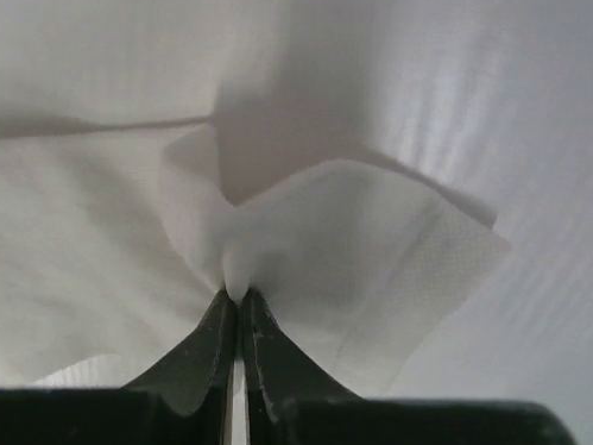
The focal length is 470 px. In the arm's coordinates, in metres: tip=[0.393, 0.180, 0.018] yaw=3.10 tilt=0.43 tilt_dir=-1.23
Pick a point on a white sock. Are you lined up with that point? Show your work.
White sock: pixel (347, 244)
Spot straight below the gripper: (240, 298)
Error right in the image ≈ 0.031 m
Error up in the image ≈ 0.025 m
Image right, in the arm's axes = (cos(yaw), sin(yaw)) = (cos(3.10), sin(3.10)) = (-0.999, 0.042)
Image up, in the arm's axes = (-sin(yaw), cos(yaw)) = (-0.042, -0.999)
Move = error right × image right + error up × image up = 0.031 × (-0.999, 0.042) + 0.025 × (-0.042, -0.999) = (-0.032, -0.024) m
Goal = tip + move = (0.393, 0.180) + (-0.032, -0.024) = (0.361, 0.156) m
Length of the move = √((-0.032)² + (-0.024)²) = 0.040 m
Lined up (within 0.02 m)? 0.040 ≥ 0.02, so no
